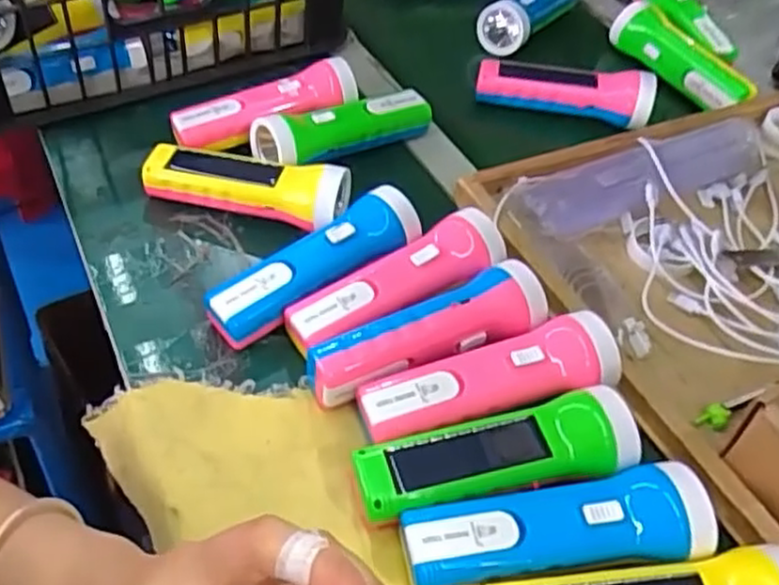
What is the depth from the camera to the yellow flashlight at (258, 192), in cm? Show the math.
Edges: (140, 173), (350, 200)
Real size parallel to the image plane ≈ 16.7 cm
Size in the image = √((350 − 140)² + (200 − 173)²) = 212 px
Focal length ≈ 730 px
Depth = focal length × real size ÷ size in the image = 730 × 16.7 ÷ 212 = 57.5 cm
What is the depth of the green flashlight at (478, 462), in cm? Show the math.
Edges: (357, 486), (634, 422)
Real size parallel to the image plane ≈ 16.9 cm
Size in the image = √((634 − 357)² + (486 − 422)²) = 284 px
Depth = focal length × real size ÷ size in the image = 730 × 16.9 ÷ 284 = 43.4 cm
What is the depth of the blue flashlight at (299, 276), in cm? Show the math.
Edges: (213, 327), (412, 204)
Real size parallel to the image plane ≈ 16.8 cm
Size in the image = √((412 − 213)² + (327 − 204)²) = 234 px
Depth = focal length × real size ÷ size in the image = 730 × 16.8 ÷ 234 = 52.4 cm
